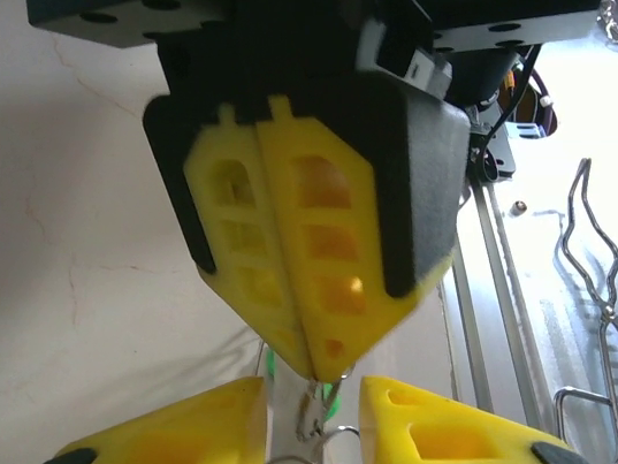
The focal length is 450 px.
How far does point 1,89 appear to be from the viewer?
0.320 m

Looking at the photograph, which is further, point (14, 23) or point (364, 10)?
point (14, 23)

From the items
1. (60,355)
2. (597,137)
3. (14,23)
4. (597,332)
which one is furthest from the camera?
(597,137)

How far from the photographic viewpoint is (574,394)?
0.887 ft

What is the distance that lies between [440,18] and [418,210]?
4.4 cm

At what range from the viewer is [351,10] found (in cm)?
6.0

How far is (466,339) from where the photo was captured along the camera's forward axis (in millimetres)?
283

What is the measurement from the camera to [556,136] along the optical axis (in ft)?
1.359

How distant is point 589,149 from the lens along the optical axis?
41.1cm

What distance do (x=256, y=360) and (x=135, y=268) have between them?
0.294 feet

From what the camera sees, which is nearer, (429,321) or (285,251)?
(285,251)

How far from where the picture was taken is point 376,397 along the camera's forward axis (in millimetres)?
80

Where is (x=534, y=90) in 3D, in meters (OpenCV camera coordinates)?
(0.219, -0.138, 0.438)

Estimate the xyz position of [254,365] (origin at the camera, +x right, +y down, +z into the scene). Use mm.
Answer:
(-30, 73, 248)

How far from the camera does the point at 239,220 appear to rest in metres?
0.087

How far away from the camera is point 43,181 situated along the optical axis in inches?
11.25

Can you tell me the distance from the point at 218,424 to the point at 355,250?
0.121ft

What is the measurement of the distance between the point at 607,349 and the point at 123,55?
0.413 metres

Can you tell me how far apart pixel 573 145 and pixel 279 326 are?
41.1cm

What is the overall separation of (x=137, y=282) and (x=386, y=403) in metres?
0.215

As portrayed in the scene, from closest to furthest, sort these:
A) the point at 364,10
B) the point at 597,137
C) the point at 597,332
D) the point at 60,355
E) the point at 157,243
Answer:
the point at 364,10
the point at 60,355
the point at 157,243
the point at 597,332
the point at 597,137

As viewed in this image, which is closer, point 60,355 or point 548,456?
point 548,456

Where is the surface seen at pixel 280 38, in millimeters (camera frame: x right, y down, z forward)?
(-4, -28, 66)
